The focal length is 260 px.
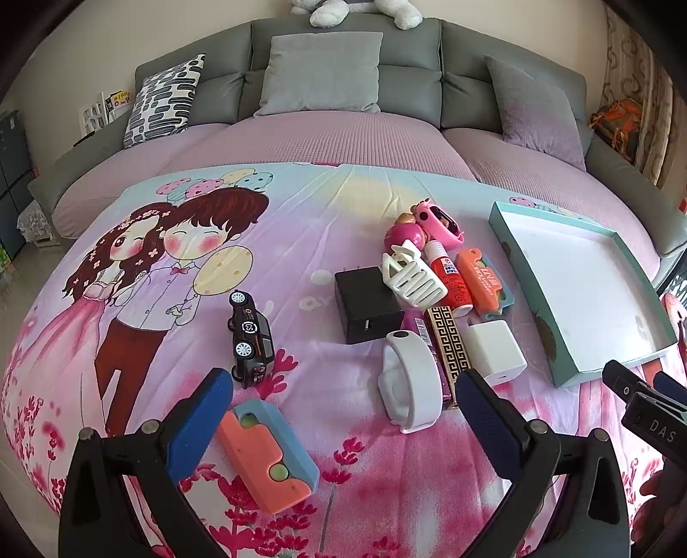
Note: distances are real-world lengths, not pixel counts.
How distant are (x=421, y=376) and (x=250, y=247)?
0.208 m

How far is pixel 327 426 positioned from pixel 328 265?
0.144 m

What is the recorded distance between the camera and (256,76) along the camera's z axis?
0.746m

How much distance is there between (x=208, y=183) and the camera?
14.02 inches

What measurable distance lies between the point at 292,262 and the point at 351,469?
7.23 inches

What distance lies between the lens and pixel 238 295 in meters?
0.180

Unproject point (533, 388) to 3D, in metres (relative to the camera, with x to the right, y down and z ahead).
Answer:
(0.151, 0.074, 0.160)

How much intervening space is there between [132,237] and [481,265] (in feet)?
1.391

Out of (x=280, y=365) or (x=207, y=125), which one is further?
(x=207, y=125)

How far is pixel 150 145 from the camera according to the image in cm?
66.1

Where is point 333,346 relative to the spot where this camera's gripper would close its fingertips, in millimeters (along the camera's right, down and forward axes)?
(-6, 2, 60)

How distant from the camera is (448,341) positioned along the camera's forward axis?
17.9cm

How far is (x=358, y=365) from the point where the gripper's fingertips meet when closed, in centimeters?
5.4

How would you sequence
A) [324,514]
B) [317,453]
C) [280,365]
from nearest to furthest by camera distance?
1. [324,514]
2. [317,453]
3. [280,365]

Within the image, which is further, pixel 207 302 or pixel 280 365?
pixel 207 302

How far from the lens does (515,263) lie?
233 mm

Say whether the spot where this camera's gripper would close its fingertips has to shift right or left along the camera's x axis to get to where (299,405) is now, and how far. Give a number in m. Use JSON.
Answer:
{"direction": "left", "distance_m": 0.028}

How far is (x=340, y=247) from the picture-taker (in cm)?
25.7

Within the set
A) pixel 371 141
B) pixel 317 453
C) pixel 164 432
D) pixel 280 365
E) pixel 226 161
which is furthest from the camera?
pixel 371 141

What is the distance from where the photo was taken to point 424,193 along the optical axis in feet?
1.086

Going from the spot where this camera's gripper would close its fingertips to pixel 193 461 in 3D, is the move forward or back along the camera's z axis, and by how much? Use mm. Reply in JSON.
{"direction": "back", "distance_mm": 67}

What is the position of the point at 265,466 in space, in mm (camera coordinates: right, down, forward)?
(-42, 94, 118)

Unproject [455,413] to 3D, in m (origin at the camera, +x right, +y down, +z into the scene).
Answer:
(0.077, 0.081, 0.156)

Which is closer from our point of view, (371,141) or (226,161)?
(226,161)

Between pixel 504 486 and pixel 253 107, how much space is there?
1197 mm

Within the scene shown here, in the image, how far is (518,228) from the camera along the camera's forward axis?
286 mm

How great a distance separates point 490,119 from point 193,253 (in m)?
1.000
